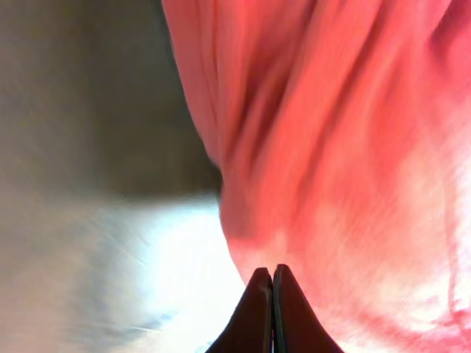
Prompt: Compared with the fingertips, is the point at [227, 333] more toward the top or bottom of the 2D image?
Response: The point at [227, 333] is closer to the bottom edge than the fingertips.

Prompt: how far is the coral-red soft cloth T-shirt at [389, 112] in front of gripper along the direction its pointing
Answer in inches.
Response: The coral-red soft cloth T-shirt at [389, 112]: 2.6 inches.

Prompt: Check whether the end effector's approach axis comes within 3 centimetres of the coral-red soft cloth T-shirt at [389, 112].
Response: no

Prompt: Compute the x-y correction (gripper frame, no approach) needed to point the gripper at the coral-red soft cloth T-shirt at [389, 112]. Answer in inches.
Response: Shift 2.0 inches to the right and 1.5 inches up.

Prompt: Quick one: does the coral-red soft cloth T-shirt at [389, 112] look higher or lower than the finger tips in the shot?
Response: The coral-red soft cloth T-shirt at [389, 112] is higher in the shot.

